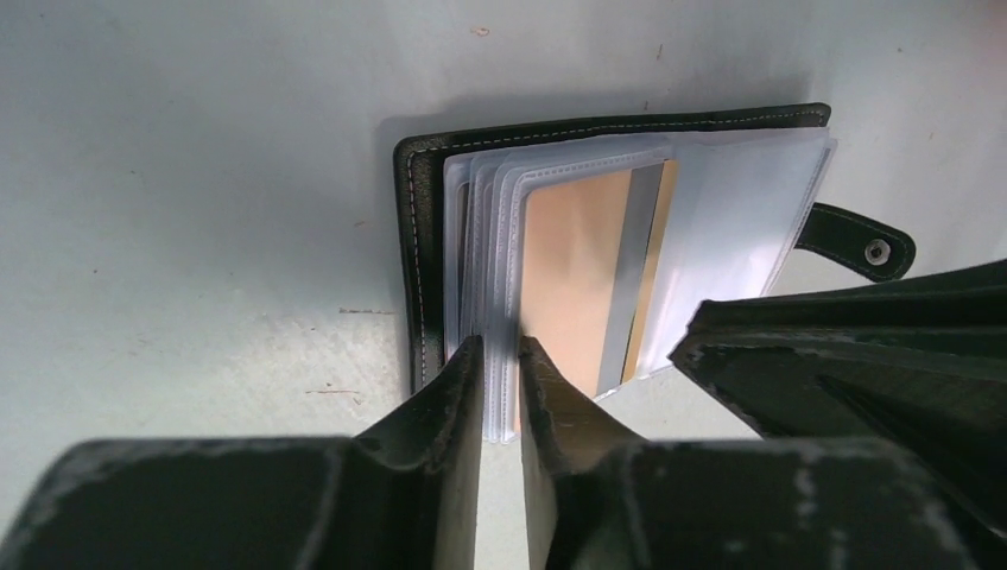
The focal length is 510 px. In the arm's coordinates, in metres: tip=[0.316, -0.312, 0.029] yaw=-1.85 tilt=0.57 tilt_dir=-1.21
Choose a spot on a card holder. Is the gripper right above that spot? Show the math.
Card holder: at (848, 238)
Spot straight below the gripper: (473, 315)
Offset right in the image ~ 0.143 m
Offset up in the image ~ 0.008 m
Image right, in the arm's axes = (cos(yaw), sin(yaw)) = (cos(-1.85), sin(-1.85)) = (-0.276, -0.961)
Image up, in the arm's axes = (-sin(yaw), cos(yaw)) = (0.961, -0.276)
Move = offset right * image right + offset up * image up = 0.143 * (-0.276, -0.961) + 0.008 * (0.961, -0.276) = (-0.032, -0.140) m
New position = tip + move = (0.316, -0.312) + (-0.032, -0.140) = (0.284, -0.452) m
Distance to move = sqrt((-0.032)**2 + (-0.140)**2) = 0.144 m
Lined up (within 0.02 m)? 0.144 >= 0.02, so no
